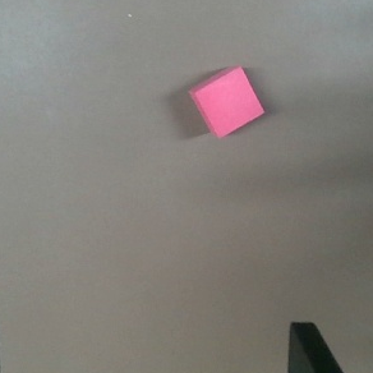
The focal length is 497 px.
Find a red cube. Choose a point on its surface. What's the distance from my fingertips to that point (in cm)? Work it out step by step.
Where the fingertips would meet: pixel (143, 349), depth ≈ 16.4 cm
Red cube: pixel (224, 103), depth ≈ 54.9 cm
Ahead = object depth - fingertip depth = 54.9 - 16.4 = 38.5 cm
Right of the fingertips ≈ 6.5 cm
Down from the fingertips ≈ -12.8 cm
Distance = sqrt(ahead^2 + right^2 + down^2) = sqrt(38.5^2 + 6.5^2 + (-12.8)^2) = 41.1 cm
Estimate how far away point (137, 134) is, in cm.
60.9
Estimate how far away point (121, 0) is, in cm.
57.7
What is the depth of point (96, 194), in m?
0.62
